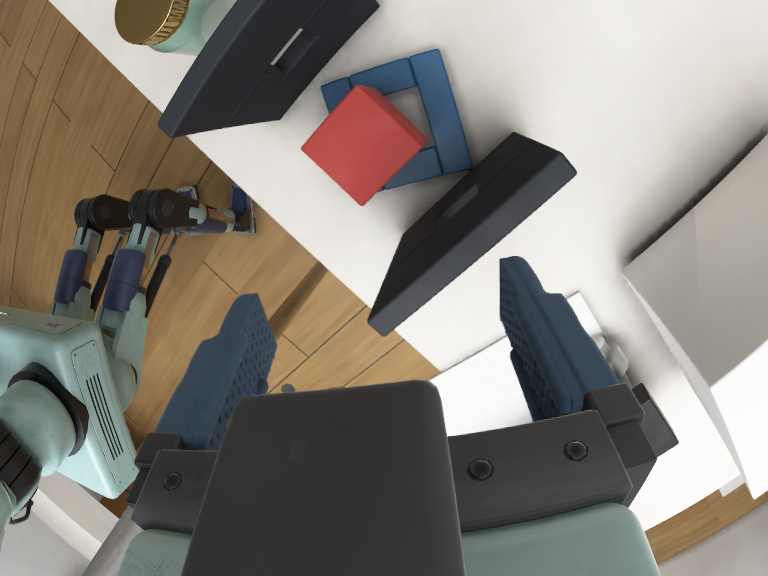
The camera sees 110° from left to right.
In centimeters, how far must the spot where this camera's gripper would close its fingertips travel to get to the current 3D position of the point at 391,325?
5.3

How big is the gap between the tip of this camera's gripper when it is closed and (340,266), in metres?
0.215

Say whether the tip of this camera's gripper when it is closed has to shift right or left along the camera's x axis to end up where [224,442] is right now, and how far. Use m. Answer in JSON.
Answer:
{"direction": "left", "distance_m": 0.021}

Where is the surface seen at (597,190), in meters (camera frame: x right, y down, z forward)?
(0.179, -0.082, 0.296)

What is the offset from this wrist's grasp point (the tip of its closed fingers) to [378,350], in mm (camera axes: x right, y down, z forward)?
(-16, 192, 1101)

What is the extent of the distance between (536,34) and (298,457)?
326 mm

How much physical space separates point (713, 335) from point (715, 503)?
2262 mm

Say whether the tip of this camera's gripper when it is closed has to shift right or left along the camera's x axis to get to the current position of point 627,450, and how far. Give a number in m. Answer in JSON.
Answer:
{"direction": "right", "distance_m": 0.052}

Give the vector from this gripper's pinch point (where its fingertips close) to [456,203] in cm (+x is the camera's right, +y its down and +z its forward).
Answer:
(5.1, -6.5, 10.9)

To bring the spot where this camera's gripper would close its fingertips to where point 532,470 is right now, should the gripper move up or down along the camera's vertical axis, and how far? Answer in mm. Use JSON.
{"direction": "down", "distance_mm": 25}

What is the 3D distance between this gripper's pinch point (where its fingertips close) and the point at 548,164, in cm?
9.6

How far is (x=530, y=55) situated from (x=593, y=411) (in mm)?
290

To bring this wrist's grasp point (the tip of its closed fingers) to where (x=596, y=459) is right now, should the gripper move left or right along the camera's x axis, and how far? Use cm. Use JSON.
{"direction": "right", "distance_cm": 3.9}

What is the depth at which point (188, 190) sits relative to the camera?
1.102m

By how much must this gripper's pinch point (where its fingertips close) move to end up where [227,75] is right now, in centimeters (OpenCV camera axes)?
(-8.2, -12.0, 2.2)

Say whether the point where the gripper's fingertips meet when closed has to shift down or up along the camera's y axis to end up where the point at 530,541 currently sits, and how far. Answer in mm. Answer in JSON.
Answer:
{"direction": "down", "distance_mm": 31}

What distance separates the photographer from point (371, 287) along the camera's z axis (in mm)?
372

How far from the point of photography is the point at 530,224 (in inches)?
12.59

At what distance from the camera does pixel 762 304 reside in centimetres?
15.6

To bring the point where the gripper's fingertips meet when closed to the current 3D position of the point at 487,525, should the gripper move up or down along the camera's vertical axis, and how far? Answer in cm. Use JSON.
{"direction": "down", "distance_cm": 3.1}
